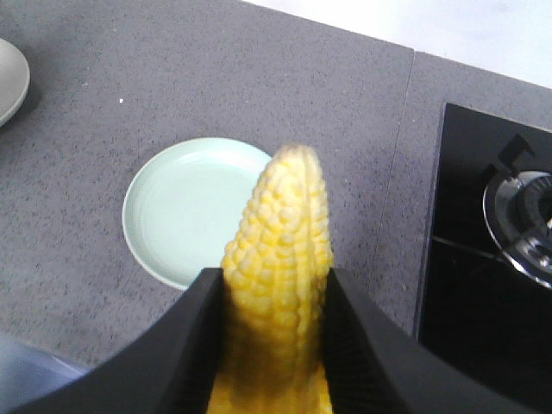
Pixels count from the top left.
How far forward until the jaws are level with the green plate at <186, 197> (inches)? Round it. -> Roughly 14 inches
left or right of the jaws: the green plate at <186, 197> -> Left
